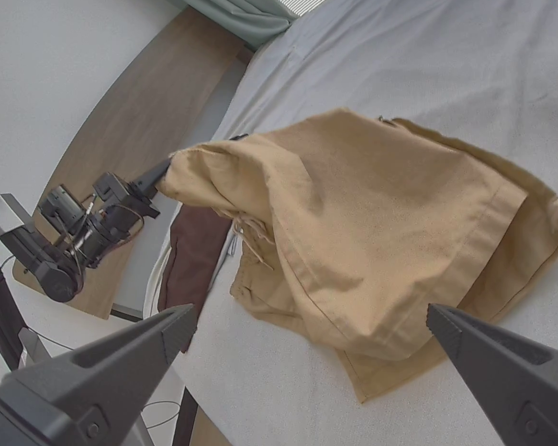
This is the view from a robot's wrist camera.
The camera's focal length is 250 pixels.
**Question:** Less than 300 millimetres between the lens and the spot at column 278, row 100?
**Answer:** No.

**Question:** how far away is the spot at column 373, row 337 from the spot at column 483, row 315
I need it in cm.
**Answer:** 9

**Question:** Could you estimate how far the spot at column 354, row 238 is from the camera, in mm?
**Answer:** 209

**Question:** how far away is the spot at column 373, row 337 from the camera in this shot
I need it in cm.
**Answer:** 15

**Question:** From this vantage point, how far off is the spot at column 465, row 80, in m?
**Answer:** 0.21

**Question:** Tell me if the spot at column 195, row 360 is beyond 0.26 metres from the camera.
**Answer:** Yes.

